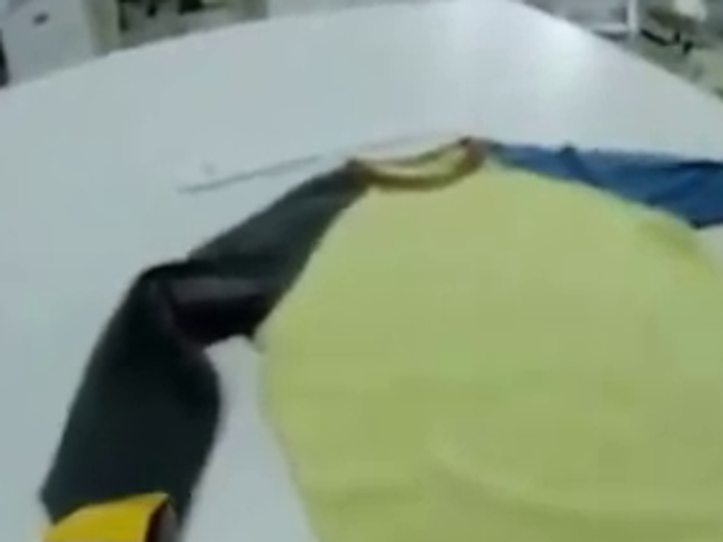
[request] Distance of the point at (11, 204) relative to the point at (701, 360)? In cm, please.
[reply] 65.5 cm
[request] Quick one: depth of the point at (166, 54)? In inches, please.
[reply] 33.1 in
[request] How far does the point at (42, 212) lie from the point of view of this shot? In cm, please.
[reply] 48.1 cm
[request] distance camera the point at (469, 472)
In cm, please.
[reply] 25.9 cm
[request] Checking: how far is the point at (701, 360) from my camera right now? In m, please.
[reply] 0.298 m
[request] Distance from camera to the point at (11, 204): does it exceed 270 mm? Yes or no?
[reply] yes
